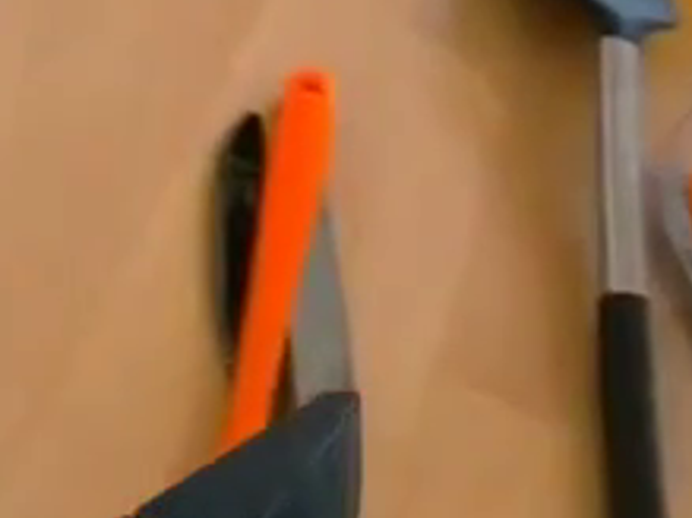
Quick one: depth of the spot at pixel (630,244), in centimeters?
35.0 cm.
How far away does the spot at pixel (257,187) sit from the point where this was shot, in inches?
12.5 in.
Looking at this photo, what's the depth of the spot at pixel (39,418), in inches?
10.3 in.
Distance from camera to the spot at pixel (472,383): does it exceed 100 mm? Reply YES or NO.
YES.
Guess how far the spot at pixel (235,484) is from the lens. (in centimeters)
8.2 cm.
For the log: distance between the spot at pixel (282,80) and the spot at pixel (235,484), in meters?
0.274 m.
